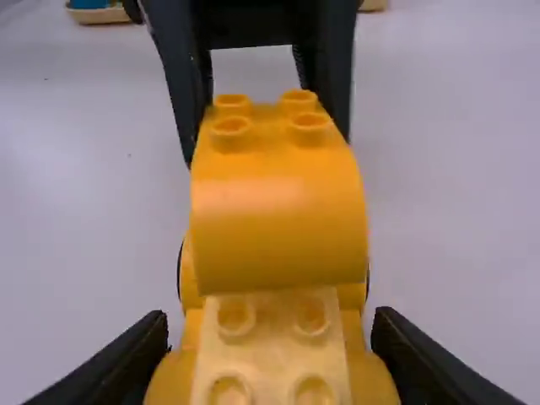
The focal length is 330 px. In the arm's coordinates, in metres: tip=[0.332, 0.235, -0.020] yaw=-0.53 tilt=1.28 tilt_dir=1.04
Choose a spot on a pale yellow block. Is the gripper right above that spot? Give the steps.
Pale yellow block: pixel (270, 342)
Spot straight below the gripper: (273, 327)
Offset right in the image ≈ -0.001 m
Offset up in the image ≈ -0.019 m
Image right, in the arm's axes = (cos(yaw), sin(yaw)) = (cos(-0.53), sin(-0.53)) = (0.863, -0.506)
Image up, in the arm's axes = (-sin(yaw), cos(yaw)) = (0.506, 0.863)
Move = offset right * image right + offset up * image up = -0.001 * (0.863, -0.506) + (-0.019) * (0.506, 0.863) = (-0.010, -0.016) m
New position = tip + move = (0.332, 0.235) + (-0.010, -0.016) = (0.322, 0.219) m
Distance to move = sqrt((-0.010)^2 + (-0.016)^2) = 0.019 m
Lined up (within 0.02 m)? 0.019 < 0.02, so yes
